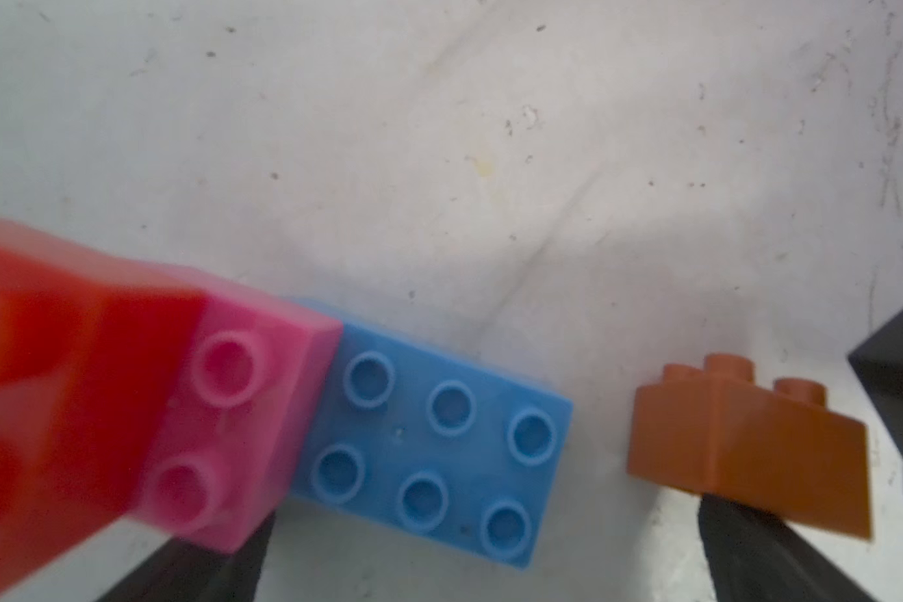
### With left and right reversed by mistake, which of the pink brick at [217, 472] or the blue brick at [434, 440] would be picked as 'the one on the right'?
The pink brick

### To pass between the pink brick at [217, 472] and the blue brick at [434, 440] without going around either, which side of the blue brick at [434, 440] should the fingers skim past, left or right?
Left

